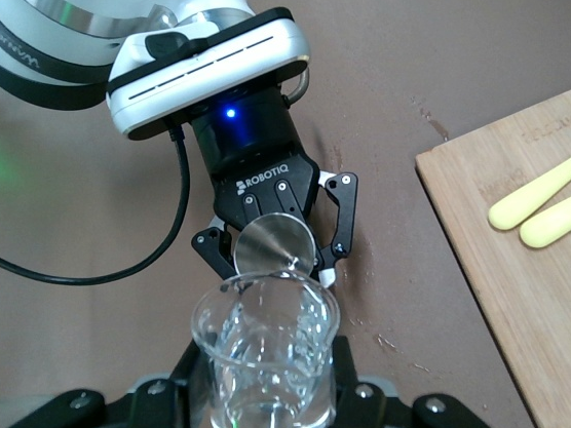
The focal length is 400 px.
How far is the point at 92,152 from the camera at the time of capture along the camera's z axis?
0.538m

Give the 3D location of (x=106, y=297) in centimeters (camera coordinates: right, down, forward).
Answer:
(-19.9, 9.2, 44.7)

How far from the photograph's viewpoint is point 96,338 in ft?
1.420

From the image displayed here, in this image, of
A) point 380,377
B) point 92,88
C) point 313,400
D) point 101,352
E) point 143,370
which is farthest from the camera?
point 101,352

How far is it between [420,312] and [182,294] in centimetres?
23.4

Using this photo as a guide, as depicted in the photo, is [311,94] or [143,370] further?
[311,94]

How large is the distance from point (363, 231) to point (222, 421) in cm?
24.5

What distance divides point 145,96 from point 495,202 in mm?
265

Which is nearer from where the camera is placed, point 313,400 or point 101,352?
point 313,400

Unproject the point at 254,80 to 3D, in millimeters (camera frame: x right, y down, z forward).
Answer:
(-17, -74, 219)

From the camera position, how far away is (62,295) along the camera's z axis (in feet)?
1.548

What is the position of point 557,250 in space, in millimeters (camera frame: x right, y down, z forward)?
(198, 27, 281)

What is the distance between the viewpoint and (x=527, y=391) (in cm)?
26.2

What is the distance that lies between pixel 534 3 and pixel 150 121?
383mm

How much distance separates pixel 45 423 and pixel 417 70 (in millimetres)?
405

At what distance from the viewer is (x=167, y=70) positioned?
0.696 ft

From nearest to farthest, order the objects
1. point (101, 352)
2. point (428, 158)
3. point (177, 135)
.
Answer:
point (177, 135), point (428, 158), point (101, 352)

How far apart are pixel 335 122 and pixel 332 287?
0.562 ft

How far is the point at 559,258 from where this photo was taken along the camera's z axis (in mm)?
280

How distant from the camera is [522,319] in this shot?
276 mm

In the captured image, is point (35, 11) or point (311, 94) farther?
point (311, 94)

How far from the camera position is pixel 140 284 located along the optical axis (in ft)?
1.426

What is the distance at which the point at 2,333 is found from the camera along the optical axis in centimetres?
48.7
